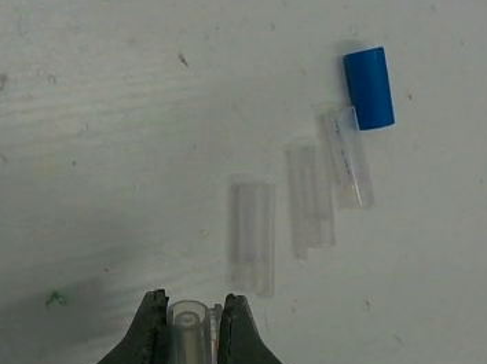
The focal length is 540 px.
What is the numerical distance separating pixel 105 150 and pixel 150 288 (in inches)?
1.94

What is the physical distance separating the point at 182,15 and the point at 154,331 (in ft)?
0.381

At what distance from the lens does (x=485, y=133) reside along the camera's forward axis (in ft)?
0.864

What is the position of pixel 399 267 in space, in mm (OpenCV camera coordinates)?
(70, 38, 239)

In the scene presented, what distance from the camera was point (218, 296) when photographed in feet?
0.639

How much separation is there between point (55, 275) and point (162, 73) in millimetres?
74

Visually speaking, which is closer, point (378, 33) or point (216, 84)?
point (216, 84)

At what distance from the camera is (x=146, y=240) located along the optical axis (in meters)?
0.180

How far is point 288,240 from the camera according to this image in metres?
0.209

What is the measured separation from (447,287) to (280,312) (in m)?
0.096

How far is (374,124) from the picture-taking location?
0.215 metres

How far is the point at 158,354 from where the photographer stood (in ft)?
0.312

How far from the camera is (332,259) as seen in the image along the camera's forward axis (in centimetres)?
22.0

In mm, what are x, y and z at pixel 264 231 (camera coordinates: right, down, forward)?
(8, 19, 203)

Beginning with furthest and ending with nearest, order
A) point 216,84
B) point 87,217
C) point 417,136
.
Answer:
1. point 417,136
2. point 216,84
3. point 87,217

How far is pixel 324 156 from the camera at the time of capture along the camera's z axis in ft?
0.705

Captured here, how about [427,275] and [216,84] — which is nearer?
[216,84]
